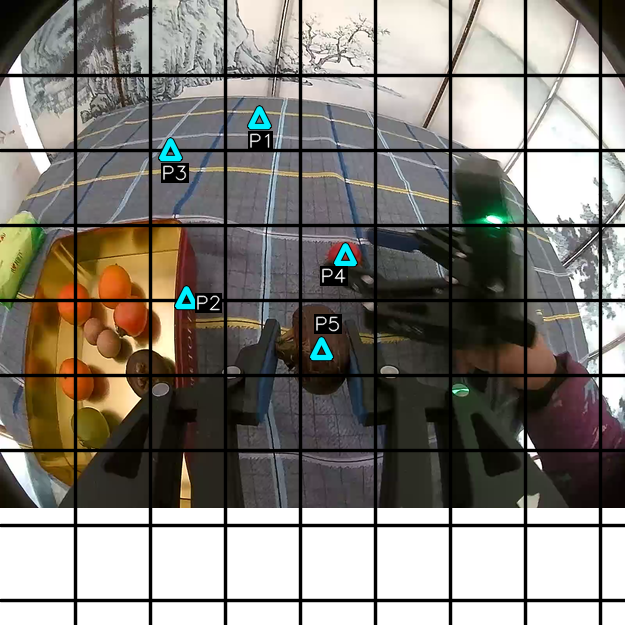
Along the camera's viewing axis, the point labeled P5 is 9.3 centimeters out.
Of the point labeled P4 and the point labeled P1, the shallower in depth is the point labeled P4.
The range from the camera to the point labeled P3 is 31.3 centimeters.
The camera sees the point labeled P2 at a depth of 17.0 centimeters.
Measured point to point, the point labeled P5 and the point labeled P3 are 39.4 centimeters apart.
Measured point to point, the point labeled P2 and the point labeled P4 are 14.4 centimeters apart.
